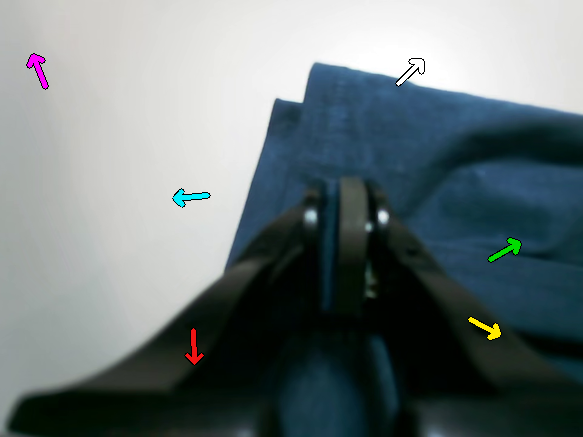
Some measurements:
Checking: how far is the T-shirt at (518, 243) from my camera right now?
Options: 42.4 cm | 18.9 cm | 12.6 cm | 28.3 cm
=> 12.6 cm
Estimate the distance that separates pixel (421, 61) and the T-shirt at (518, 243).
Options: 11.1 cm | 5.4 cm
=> 11.1 cm
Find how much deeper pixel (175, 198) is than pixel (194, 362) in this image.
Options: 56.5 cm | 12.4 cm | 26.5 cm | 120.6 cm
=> 12.4 cm
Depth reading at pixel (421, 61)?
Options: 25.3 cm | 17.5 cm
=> 17.5 cm
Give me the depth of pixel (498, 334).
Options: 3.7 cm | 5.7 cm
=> 5.7 cm
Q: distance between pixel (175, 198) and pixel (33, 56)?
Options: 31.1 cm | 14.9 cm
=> 14.9 cm
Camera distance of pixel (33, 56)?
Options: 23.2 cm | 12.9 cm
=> 23.2 cm
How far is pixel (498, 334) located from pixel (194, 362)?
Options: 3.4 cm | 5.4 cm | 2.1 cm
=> 5.4 cm
